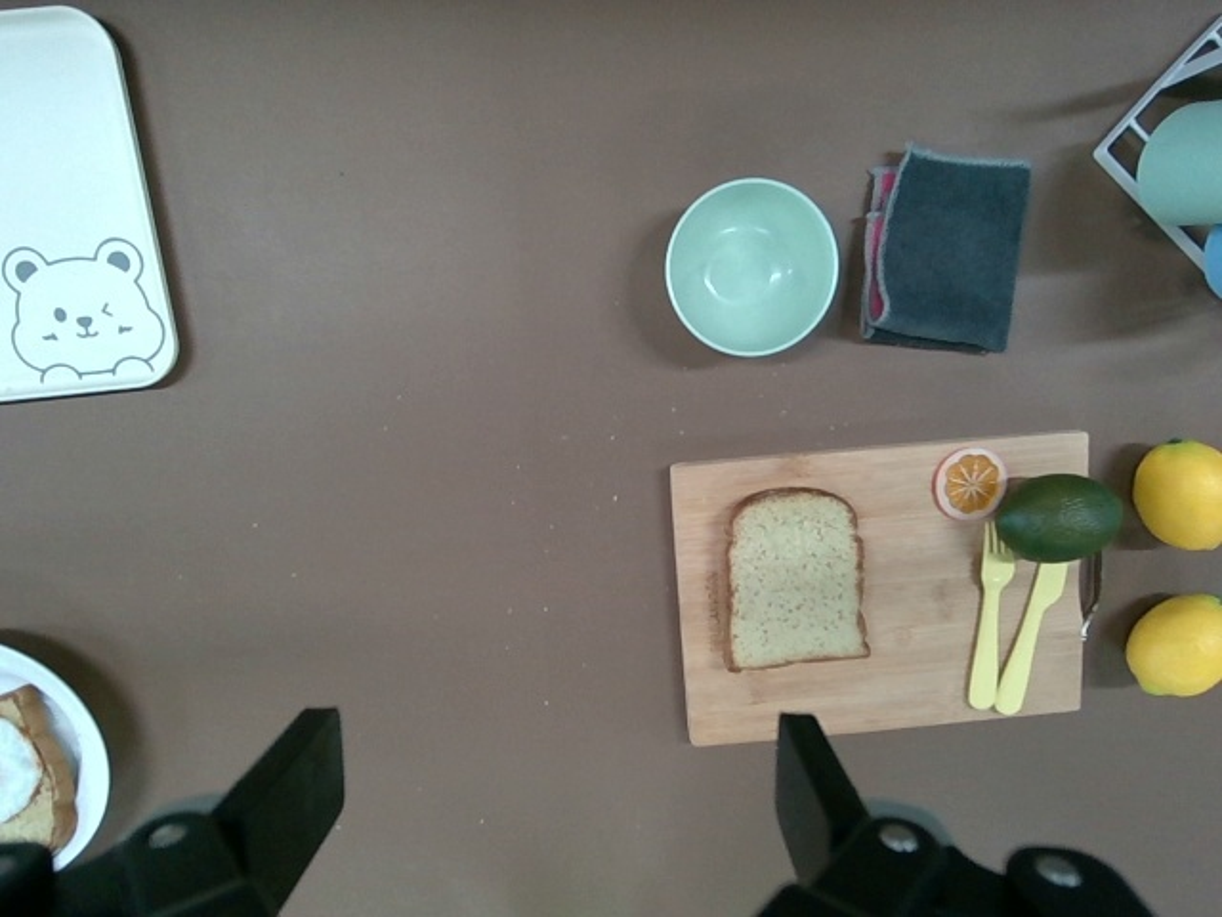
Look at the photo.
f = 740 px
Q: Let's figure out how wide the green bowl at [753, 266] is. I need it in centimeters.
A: About 12.0 cm
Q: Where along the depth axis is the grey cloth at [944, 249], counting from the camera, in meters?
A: About 0.545 m
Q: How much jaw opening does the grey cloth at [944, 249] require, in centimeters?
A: About 11.7 cm
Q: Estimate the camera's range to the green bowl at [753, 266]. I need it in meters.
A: About 0.549 m
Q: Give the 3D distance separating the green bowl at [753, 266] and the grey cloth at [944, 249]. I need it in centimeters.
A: About 14.2 cm
